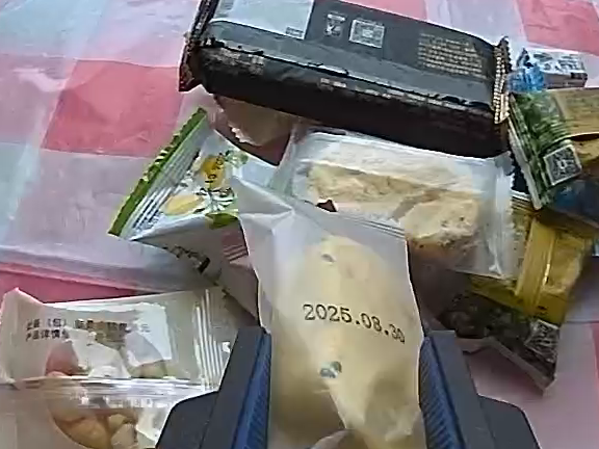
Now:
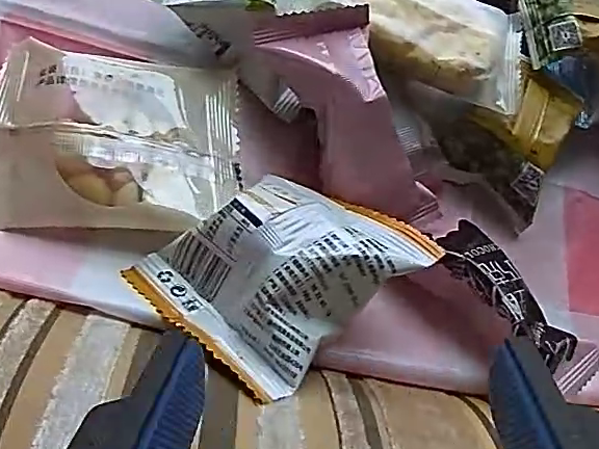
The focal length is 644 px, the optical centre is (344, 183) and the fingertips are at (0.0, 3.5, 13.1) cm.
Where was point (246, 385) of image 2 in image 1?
out of view
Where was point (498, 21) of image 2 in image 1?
[483, 173]
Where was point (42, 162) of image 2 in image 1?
[40, 416]
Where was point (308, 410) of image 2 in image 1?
out of view
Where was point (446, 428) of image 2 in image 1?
out of view
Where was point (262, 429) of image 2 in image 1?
out of view
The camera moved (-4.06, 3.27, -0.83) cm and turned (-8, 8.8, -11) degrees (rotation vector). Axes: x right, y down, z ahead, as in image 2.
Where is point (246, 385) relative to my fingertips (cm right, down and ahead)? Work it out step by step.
Match in image 1: out of view, so can't triangulate
Depth ≈ 14.8 cm
Right of the camera ≈ -2.3 cm
Down from the camera ≈ 4.8 cm
From the fingertips = (right, down, depth) - fingertips = (-2.3, 4.8, 14.8) - (0.0, 3.5, 13.1) = (-2.3, 1.3, 1.7) cm
Would the fingertips close on that exact spot? maybe
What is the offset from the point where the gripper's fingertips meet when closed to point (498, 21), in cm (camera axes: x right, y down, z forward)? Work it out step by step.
Match in image 1: (483, 173)
Lens distortion: small
With the camera's turn undone = (483, 173) rotated by (8, -8.8, 11) degrees = (391, 101)
Shift in x = 391 - 498 = -107 px
Pixels from centre = 391 - 344 = 47 px
Depth = (focal length × move right - pixels from centre × move ahead) / shift = (644 × (-4.06) - 47 × (-0.83)) / (-107) = (-2614.64 - (-39.01)) / (-107) = -2575.63 / (-107) = 24.1 cm
Right of the camera ≈ 6.0 cm
Down from the camera ≈ -6.3 cm
From the fingertips = (right, down, depth) - fingertips = (6.0, -6.3, 24.1) - (0.0, 3.5, 13.1) = (6.0, -9.8, 11.0) cm
Would the fingertips close on that exact spot? no
